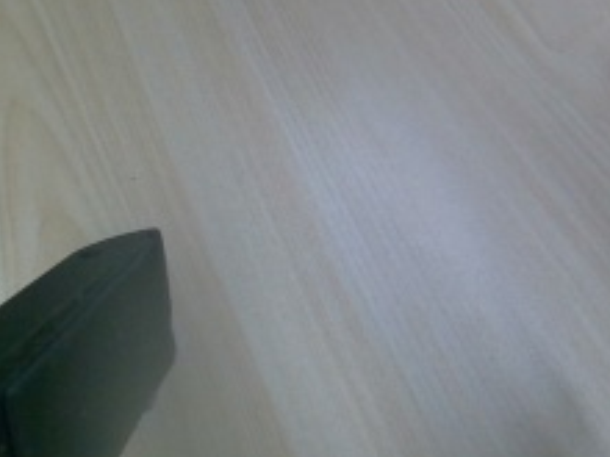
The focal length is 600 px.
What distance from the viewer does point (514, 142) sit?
0.566ft

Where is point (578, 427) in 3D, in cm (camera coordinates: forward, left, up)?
(14.0, -6.7, -4.9)

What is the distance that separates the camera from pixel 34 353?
0.067 m

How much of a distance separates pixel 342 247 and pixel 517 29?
0.311ft

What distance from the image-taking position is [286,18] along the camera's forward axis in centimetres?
20.3

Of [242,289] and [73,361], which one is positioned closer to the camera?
[73,361]

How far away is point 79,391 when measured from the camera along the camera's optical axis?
0.240ft

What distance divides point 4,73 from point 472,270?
6.33 inches

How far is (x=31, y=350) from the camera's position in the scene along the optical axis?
0.067m

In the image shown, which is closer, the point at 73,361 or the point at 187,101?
the point at 73,361

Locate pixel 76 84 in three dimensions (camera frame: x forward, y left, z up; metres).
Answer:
(0.203, 0.071, 0.046)

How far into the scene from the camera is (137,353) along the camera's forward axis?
0.282 ft

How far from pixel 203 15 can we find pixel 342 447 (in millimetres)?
145

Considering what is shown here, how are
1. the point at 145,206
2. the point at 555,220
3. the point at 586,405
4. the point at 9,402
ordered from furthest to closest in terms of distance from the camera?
the point at 145,206, the point at 555,220, the point at 586,405, the point at 9,402

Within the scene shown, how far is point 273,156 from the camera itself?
182mm

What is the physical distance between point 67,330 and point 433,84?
0.143 metres

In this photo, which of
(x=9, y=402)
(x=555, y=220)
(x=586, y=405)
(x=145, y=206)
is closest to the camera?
(x=9, y=402)

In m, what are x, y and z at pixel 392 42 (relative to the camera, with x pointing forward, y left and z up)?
(0.193, -0.029, 0.061)

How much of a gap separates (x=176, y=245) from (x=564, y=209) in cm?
11.0

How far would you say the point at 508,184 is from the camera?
16.8 centimetres

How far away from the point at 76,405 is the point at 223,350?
0.090m

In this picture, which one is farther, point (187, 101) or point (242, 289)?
point (187, 101)

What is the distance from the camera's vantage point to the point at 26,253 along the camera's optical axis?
0.596 ft
